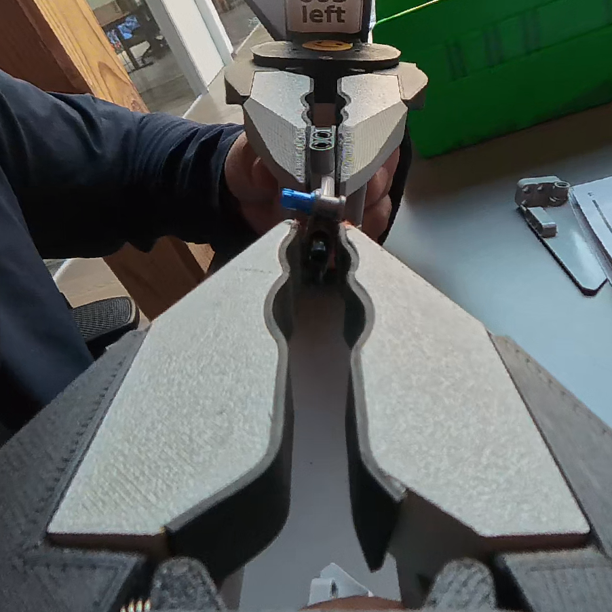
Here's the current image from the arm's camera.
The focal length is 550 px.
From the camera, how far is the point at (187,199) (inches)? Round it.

Roughly 16 inches.

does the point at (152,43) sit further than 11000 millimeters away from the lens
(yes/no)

No.

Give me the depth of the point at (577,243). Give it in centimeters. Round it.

Roughly 26 centimeters.

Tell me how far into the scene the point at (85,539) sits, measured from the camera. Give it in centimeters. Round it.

Roughly 7 centimeters.

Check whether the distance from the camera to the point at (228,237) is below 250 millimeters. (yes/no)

No.

